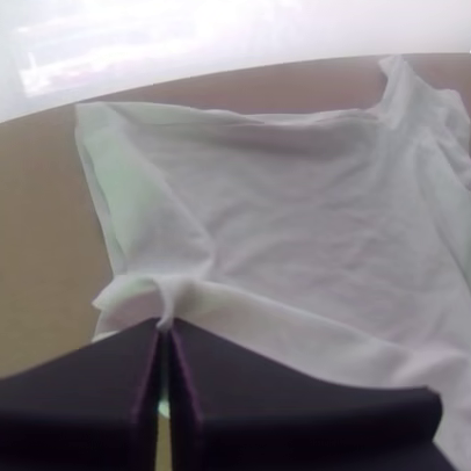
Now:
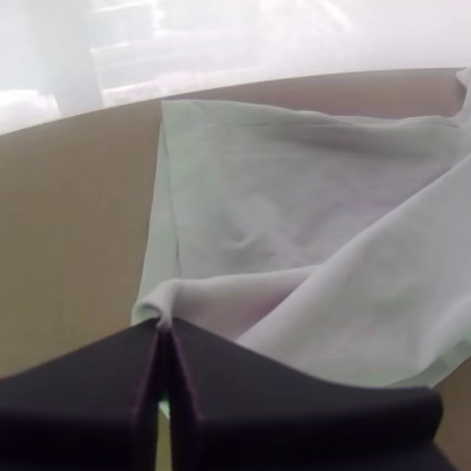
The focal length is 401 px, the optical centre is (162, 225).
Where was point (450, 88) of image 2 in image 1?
[370, 78]
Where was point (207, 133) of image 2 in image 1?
[121, 137]
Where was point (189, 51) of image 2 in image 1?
[110, 45]
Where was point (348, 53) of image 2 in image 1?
[272, 40]
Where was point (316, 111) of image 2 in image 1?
[230, 109]
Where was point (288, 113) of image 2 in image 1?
[202, 112]
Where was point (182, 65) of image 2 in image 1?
[103, 59]
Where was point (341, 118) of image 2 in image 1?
[256, 116]
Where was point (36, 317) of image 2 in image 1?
out of view
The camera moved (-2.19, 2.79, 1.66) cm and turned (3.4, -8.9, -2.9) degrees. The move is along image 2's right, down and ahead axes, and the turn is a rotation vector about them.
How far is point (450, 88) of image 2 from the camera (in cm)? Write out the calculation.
Same point in image 1: (370, 78)
Lens distortion: too large to triangulate
Depth ≈ 44.8 cm
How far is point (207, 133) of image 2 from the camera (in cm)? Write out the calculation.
Same point in image 1: (121, 137)
Lens distortion: small
Corrected for the turn = (121, 137) rotated by (-3.4, 8.9, 2.9) degrees = (187, 162)
Parallax in y = 162 − 133 = 29 px
Pixels from centre = 162 − 225 = -63 px
Depth = (focal length × move down − pixels from centre × move ahead) / parallax = (401 × 2.79 − (-63) × 1.66) / 29 = (1118.79 − (-104.58)) / 29 = 1223.37 / 29 = 42.2 cm
